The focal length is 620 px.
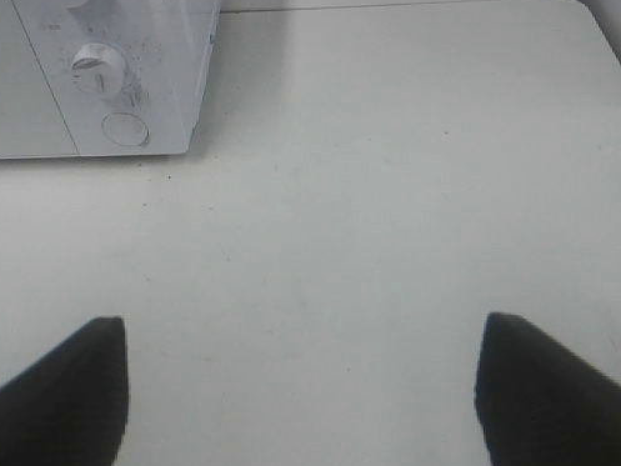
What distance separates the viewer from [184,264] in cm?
46.9

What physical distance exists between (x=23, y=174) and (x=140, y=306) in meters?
0.19

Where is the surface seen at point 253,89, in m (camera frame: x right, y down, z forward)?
(-0.056, -0.140, 0.599)

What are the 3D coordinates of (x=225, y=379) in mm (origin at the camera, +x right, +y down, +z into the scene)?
(-55, 94, 409)

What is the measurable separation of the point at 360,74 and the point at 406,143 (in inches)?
4.23

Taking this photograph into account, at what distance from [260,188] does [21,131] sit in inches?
7.83

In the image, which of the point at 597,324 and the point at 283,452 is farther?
the point at 597,324

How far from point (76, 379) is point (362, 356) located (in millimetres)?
331

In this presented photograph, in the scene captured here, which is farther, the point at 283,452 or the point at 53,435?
the point at 283,452

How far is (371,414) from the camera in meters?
0.39

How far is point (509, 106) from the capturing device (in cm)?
56.4

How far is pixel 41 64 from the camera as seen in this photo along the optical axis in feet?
1.48

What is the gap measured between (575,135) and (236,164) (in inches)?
11.45

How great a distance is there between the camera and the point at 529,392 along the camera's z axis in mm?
100

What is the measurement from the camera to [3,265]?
478mm

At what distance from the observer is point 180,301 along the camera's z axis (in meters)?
0.45

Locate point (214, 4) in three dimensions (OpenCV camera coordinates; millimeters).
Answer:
(-99, -236, 631)

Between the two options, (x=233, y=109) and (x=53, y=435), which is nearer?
(x=53, y=435)

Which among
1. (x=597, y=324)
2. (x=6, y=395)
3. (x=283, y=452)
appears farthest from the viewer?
(x=597, y=324)

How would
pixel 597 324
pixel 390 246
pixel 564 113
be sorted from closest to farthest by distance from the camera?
pixel 597 324
pixel 390 246
pixel 564 113

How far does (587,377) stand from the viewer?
9.5 centimetres

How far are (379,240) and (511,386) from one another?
36.7 cm

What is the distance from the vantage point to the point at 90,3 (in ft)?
1.35
